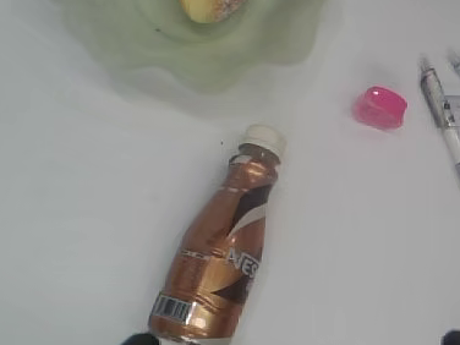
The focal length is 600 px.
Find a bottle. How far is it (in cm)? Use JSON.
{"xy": [200, 304], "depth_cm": 39.1}
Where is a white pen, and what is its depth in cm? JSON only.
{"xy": [431, 87], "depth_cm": 50.4}
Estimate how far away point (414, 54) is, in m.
0.518
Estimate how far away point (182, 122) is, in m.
0.473
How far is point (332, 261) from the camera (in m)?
0.472
